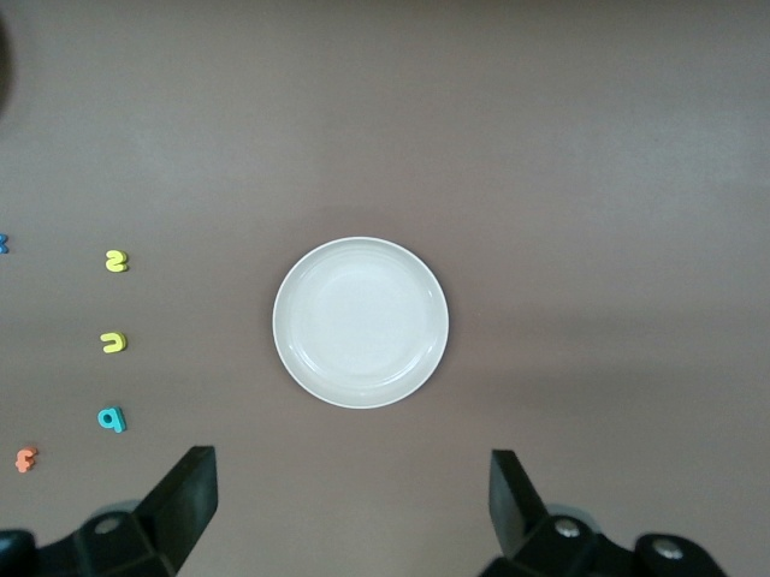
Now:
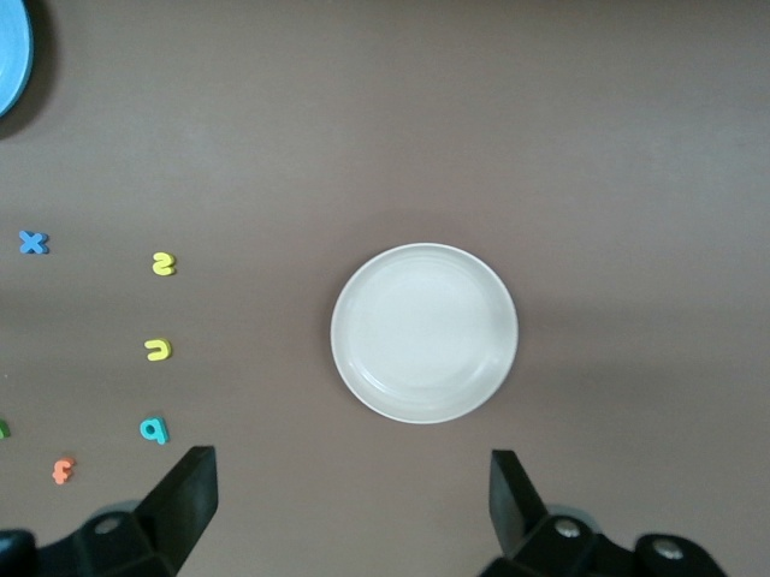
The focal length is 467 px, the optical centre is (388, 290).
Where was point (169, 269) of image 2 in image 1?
[121, 266]
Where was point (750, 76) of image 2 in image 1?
[661, 76]
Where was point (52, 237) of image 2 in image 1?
[11, 237]
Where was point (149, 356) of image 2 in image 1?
[105, 348]
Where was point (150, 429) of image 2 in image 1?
[108, 418]
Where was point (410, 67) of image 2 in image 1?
[342, 73]
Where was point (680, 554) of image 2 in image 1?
on the gripper
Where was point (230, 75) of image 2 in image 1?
[174, 83]
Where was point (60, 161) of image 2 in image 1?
[17, 166]
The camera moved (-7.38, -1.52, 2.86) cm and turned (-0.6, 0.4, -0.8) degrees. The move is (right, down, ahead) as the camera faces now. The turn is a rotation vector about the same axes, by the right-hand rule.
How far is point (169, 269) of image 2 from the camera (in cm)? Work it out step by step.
Match in image 1: (121, 266)
Lens distortion: small
Corrected for the turn = (121, 266) rotated by (0.6, -0.4, 0.8) degrees = (117, 257)
Disparity in x = 117 - 169 = -52 px
Pixels from centre = 117 - 388 = -271 px
Depth = (focal length * move right - pixels from centre * move ahead) / disparity = (467 * (-7.38) - (-271) * 2.86) / (-52) = (-3446.46 - (-775.06)) / (-52) = -2671.4 / (-52) = 51.4 cm
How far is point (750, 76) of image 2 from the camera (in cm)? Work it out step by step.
Match in image 1: (661, 76)
Lens distortion: small
Corrected for the turn = (661, 76) rotated by (0.6, -0.4, 0.8) degrees = (661, 75)
Disparity in x = 661 - 750 = -89 px
Pixels from centre = 661 - 388 = 273 px
Depth = (focal length * move right - pixels from centre * move ahead) / disparity = (467 * (-7.38) - 273 * 2.86) / (-89) = (-3446.46 - 780.78) / (-89) = -4227.24 / (-89) = 47.5 cm
